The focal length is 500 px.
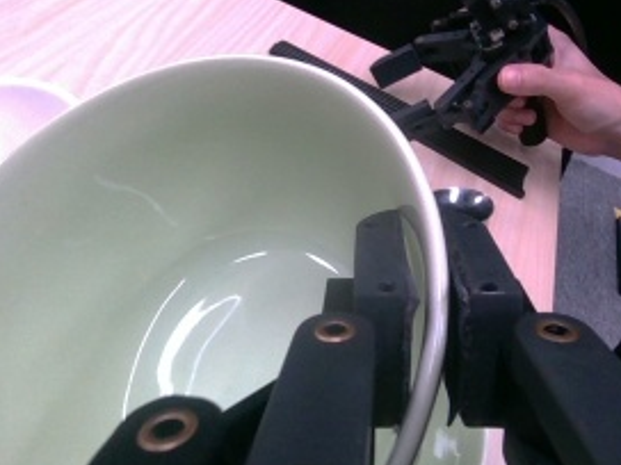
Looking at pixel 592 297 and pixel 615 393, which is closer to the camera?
pixel 615 393

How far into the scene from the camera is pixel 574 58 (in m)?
0.34

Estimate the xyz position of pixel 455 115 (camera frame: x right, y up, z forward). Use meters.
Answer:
(0.100, 0.081, 0.330)

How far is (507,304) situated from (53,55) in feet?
1.25

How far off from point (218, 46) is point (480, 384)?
0.39 m

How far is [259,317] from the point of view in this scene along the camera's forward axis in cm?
16.3

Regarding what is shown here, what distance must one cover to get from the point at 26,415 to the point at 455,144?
1.151ft

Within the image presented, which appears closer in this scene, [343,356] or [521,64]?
[343,356]

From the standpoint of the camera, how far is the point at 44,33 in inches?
14.77

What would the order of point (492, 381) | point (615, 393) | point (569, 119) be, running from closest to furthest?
point (615, 393) → point (492, 381) → point (569, 119)

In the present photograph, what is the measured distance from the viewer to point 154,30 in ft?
1.33

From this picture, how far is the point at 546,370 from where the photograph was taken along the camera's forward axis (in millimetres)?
59

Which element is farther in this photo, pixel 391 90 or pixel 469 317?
pixel 391 90

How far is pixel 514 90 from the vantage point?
314mm

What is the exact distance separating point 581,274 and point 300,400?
1386 mm

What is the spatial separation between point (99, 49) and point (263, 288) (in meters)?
0.29

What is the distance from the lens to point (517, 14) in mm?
307

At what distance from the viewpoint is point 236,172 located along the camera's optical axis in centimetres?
14.5

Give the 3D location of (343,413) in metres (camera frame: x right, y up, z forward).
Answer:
(0.004, -0.020, 0.055)

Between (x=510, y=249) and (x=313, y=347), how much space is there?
31.6 centimetres

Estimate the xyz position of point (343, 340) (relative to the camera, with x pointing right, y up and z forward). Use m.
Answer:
(0.005, -0.015, 0.067)

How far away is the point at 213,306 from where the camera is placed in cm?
16.6

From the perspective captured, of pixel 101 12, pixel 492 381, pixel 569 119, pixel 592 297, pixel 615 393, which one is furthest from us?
pixel 592 297
